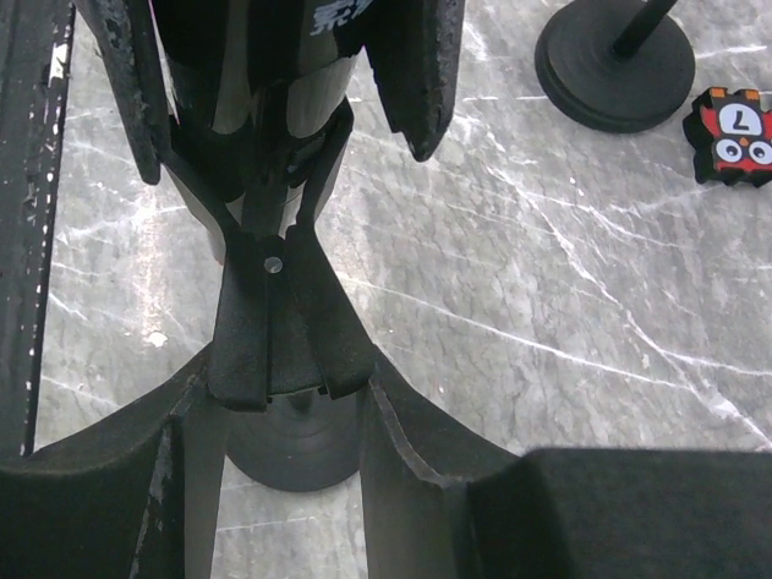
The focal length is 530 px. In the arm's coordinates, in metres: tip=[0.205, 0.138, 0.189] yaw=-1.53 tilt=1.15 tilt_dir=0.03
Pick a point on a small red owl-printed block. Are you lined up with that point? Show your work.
Small red owl-printed block: pixel (729, 127)
Spot straight below the gripper: (292, 358)
Error right in the picture: about 0.303 m
Error up in the picture: about 0.190 m
Picture right, in the arm's axes = (cos(yaw), sin(yaw)) = (cos(-1.53), sin(-1.53)) = (0.041, -0.999)
Picture up, in the arm's axes = (-sin(yaw), cos(yaw)) = (0.999, 0.041)
Move = error right * picture right + error up * picture up = 0.303 * (0.041, -0.999) + 0.190 * (0.999, 0.041) = (0.202, -0.295) m
New position = tip + move = (0.205, 0.138) + (0.202, -0.295) = (0.407, -0.157) m
Length of the move = sqrt(0.202^2 + (-0.295)^2) = 0.358 m
Lined up (within 0.02 m)? 0.358 >= 0.02, so no
